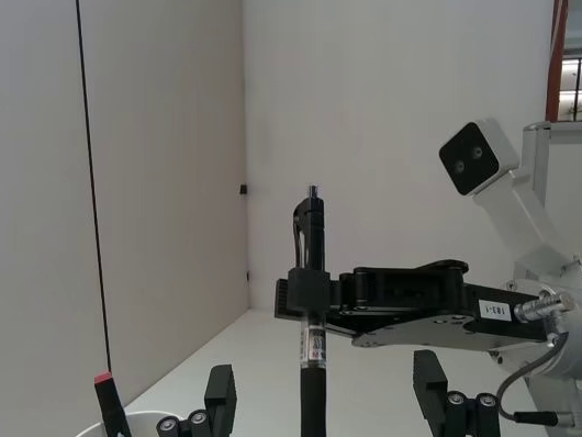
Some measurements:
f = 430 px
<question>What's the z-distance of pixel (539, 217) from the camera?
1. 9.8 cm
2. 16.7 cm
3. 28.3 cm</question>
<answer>3</answer>
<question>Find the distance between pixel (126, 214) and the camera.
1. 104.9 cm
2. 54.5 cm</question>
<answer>2</answer>
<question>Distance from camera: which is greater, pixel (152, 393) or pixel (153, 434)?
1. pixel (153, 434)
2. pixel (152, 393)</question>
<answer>2</answer>
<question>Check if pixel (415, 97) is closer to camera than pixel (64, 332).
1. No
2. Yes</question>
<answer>1</answer>
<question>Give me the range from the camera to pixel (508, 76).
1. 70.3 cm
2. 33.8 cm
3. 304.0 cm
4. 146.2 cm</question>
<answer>1</answer>
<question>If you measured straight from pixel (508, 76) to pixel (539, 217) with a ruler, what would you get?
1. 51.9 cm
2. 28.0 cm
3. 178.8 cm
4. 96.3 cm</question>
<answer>1</answer>
